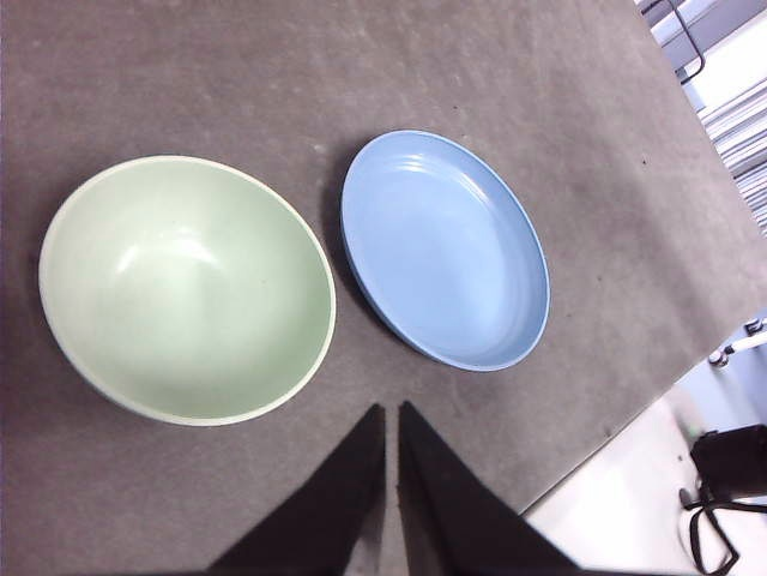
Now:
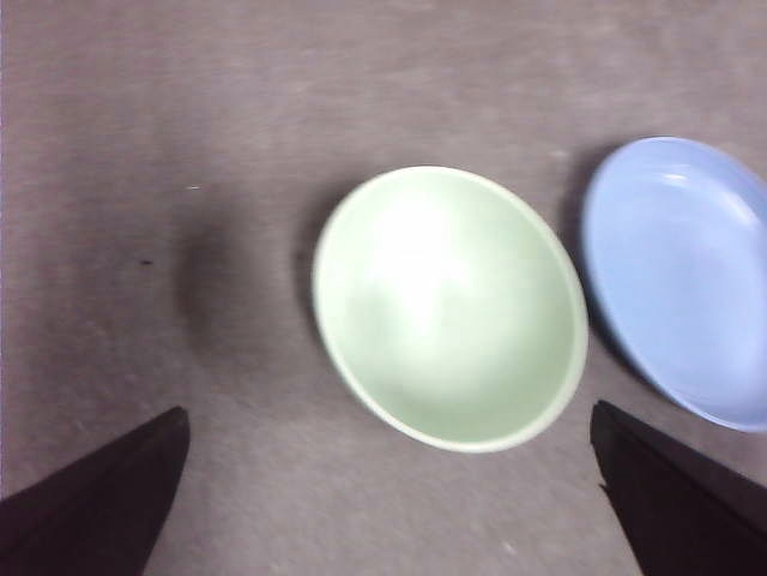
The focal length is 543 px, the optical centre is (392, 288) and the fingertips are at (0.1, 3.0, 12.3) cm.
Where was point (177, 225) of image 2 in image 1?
out of view
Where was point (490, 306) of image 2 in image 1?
[253, 291]
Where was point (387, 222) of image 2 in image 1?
[132, 215]
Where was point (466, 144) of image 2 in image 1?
[224, 138]
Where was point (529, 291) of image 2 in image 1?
[289, 273]
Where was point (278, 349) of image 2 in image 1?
[13, 362]
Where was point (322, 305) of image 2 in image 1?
[50, 306]
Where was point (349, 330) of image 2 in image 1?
[94, 330]
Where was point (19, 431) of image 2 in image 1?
out of view
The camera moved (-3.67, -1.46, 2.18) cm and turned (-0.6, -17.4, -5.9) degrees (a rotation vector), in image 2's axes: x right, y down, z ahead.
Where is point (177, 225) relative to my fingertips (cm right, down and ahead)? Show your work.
Same point in image 1: out of view, so can't triangulate
Estimated depth ≈ 27.7 cm
Right of the camera = (x - centre x) · depth / focal length = (177 - 392) · 27.7 / 543 = -11.0 cm
Down from the camera = (y - centre y) · depth / focal length = (225 - 288) · 27.7 / 543 = -3.2 cm
From the fingertips = (right, down, depth) - fingertips = (-11.0, -3.2, 27.7) - (0.1, 3.0, 12.3) = (-11.1, -6.2, 15.4) cm
Between the fingers? no
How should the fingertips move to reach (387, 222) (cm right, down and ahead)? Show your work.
Same point in image 1: (132, 215)
Lens distortion: small
Corrected for the turn = (132, 215) rotated by (0.6, 17.4, 5.9) degrees = (321, 200)
Parallax in x = 321 - 387 = -66 px
Pixels from centre = 321 - 392 = -71 px
Depth = (focal length · move right - pixels from centre · move ahead) / parallax = (543 · (-3.67) - (-71) · 2.18) / (-66) = (-1992.81 - (-154.78)) / (-66) = -1838.03 / (-66) = 27.8 cm
Right of the camera = (x - centre x) · depth / focal length = (387 - 392) · 27.8 / 543 = -0.3 cm
Down from the camera = (y - centre y) · depth / focal length = (222 - 288) · 27.8 / 543 = -3.4 cm
From the fingertips = (right, down, depth) - fingertips = (-0.3, -3.4, 27.8) - (0.1, 3.0, 12.3) = (-0.4, -6.4, 15.5) cm
Between the fingers? no
